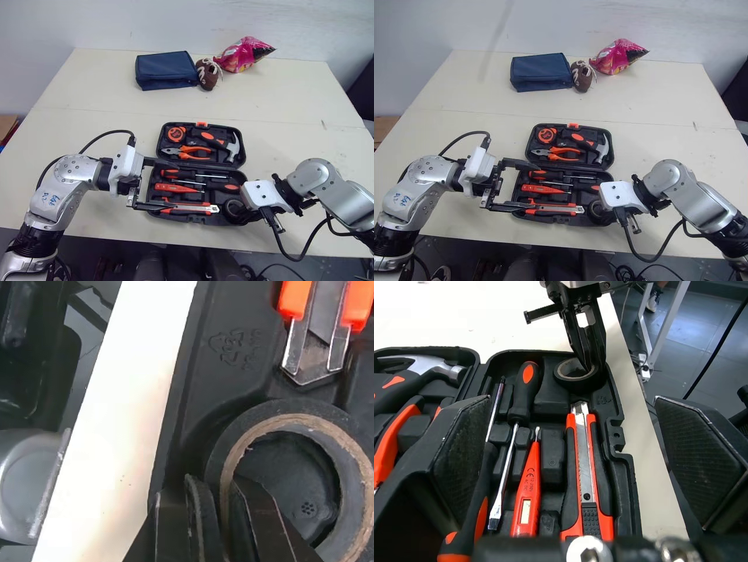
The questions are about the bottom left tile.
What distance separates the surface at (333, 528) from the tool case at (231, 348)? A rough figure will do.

0.06 m

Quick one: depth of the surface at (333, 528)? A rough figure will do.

0.09 m

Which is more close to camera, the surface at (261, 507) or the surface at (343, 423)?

the surface at (261, 507)

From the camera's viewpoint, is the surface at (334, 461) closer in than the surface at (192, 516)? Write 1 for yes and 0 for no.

0

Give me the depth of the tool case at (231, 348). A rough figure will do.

0.11 m

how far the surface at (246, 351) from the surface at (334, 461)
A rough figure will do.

0.04 m

